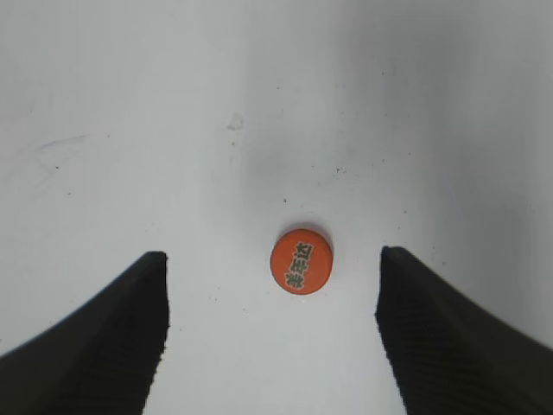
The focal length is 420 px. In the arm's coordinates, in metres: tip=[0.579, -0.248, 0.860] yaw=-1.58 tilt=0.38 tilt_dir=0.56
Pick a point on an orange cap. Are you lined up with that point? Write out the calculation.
Orange cap: pixel (302, 254)
Going straight down, the gripper lands at: (306, 227)
Offset right in the picture ≈ -0.001 m
Offset up in the picture ≈ -0.012 m
Picture right, in the arm's axes = (cos(yaw), sin(yaw)) = (cos(-1.58), sin(-1.58)) = (-0.009, -1.000)
Picture up, in the arm's axes = (-sin(yaw), cos(yaw)) = (1.000, -0.009)
Move = offset right × picture right + offset up × picture up = -0.001 × (-0.009, -1.000) + (-0.012) × (1.000, -0.009) = (-0.012, 0.001) m
Target = tip + move = (0.579, -0.248) + (-0.012, 0.001) = (0.567, -0.247) m
Length of the move = √((-0.012)² + 0.001²) = 0.012 m
Lined up (within 0.02 m)? 0.012 < 0.02, so yes
